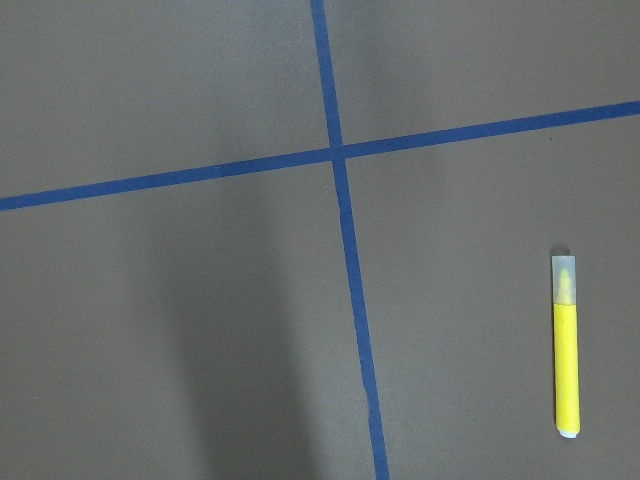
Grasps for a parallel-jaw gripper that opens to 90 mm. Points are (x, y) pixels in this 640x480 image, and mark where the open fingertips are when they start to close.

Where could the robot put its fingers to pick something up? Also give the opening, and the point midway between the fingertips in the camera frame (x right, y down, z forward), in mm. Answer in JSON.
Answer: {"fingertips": [[538, 346], [586, 344]], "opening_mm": 35, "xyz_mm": [184, 81, 350]}

